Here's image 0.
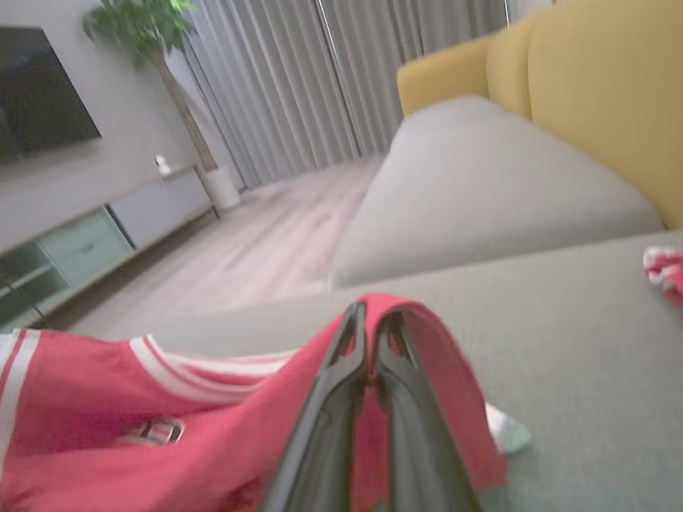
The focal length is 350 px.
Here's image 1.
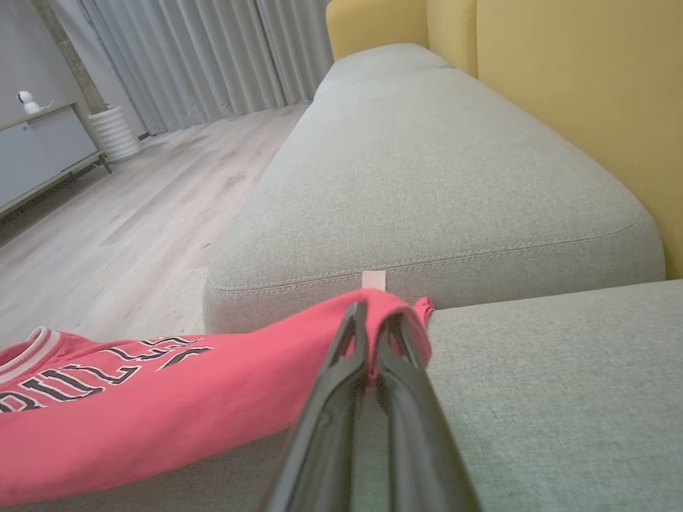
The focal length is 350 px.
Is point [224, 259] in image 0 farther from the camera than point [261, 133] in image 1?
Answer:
no
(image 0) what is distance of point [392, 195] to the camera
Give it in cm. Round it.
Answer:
85 cm
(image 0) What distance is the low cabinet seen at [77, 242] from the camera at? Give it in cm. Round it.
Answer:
204 cm
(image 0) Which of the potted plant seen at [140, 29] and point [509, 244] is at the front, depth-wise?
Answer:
point [509, 244]
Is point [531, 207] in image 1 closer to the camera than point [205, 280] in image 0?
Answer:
yes
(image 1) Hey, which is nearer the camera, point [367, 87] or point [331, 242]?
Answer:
point [331, 242]
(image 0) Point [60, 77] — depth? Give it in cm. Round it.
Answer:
247 cm
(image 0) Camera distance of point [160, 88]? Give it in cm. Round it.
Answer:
337 cm
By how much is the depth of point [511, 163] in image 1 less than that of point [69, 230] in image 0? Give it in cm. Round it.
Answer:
156 cm
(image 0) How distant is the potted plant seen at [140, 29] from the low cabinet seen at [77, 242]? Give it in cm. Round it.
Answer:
202 cm
